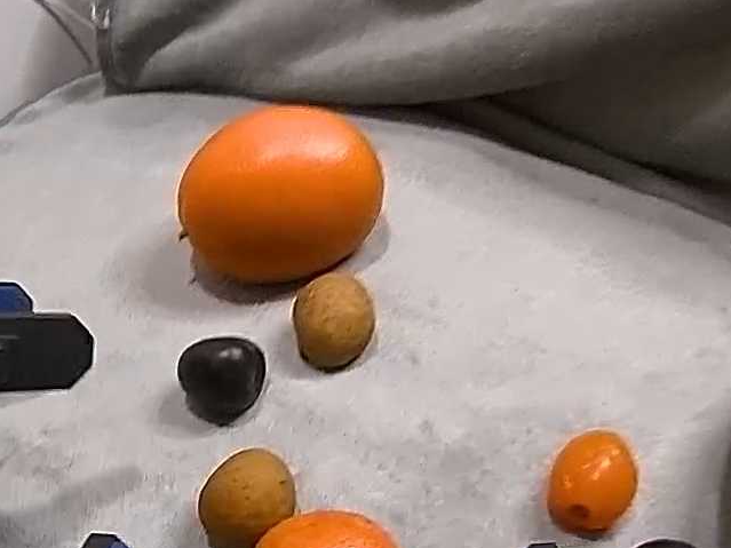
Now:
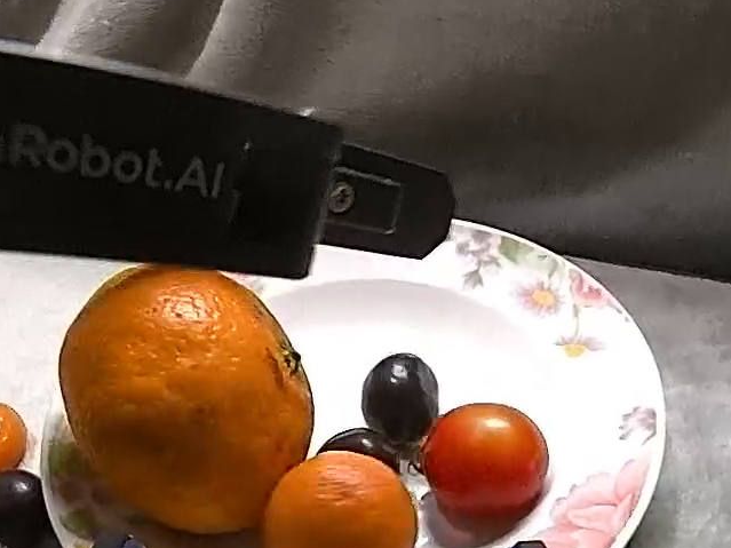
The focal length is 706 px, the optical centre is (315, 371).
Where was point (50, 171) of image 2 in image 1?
moved
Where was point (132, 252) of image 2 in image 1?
moved
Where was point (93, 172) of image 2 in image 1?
moved
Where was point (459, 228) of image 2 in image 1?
out of view
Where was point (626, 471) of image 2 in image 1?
out of view
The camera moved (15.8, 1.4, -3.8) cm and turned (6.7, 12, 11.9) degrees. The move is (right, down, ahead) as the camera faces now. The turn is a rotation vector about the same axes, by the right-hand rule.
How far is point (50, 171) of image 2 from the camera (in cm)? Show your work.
In image 1: it moved, so can't triangulate
Depth by eye: about 6.1 cm
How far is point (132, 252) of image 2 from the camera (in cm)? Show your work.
In image 1: it moved, so can't triangulate
Depth by eye: about 6.8 cm
